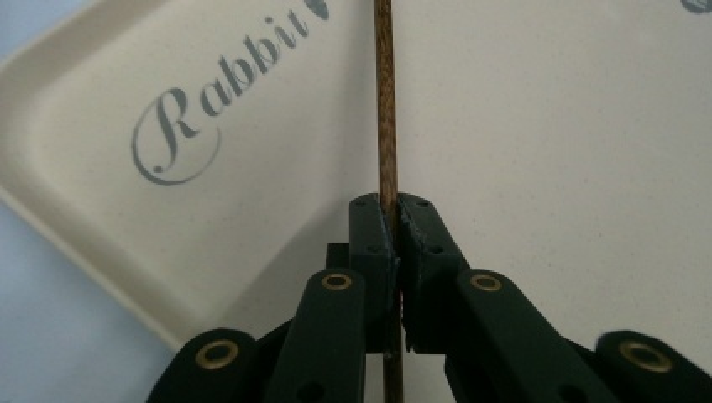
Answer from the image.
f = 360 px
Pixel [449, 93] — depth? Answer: about 14.3cm
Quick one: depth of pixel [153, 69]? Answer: about 13.4cm
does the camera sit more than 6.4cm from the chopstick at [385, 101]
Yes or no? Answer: yes
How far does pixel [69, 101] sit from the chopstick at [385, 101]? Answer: about 11.0cm
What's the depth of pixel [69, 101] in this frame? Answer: about 12.6cm
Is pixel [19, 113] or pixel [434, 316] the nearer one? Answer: pixel [434, 316]
